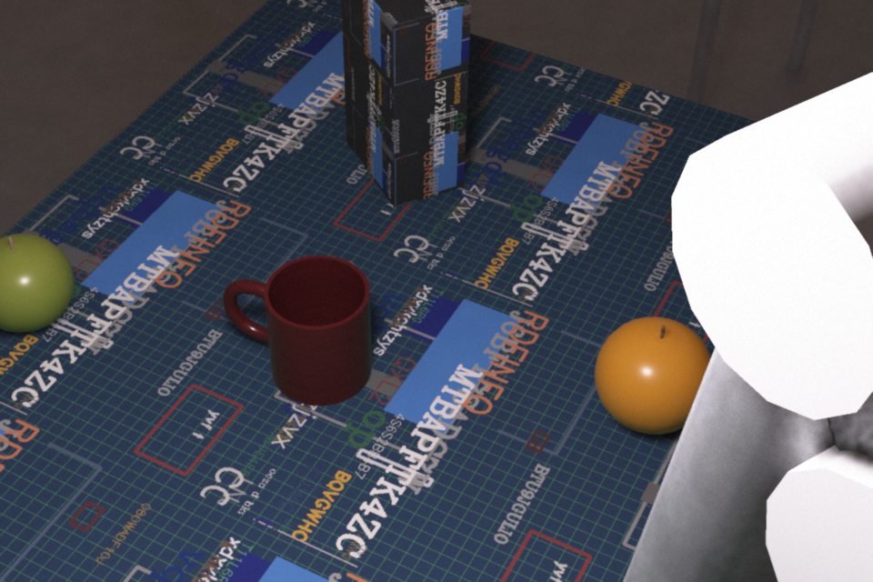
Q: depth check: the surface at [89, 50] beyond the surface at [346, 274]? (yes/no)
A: Yes.
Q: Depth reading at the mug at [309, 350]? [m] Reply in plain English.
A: Roughly 0.891 m from the viewpoint.
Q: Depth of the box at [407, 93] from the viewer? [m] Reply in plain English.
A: Looks like 1.004 m.
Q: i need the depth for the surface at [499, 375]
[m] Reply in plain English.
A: Close to 0.953 m.
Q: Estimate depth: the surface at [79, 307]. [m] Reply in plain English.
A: That's 0.993 m.
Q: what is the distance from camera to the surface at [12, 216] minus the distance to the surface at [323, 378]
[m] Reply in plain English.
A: Estimated 1.233 m.
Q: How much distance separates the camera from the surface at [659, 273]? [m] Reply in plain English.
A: It's roughly 1.029 m from the lens.
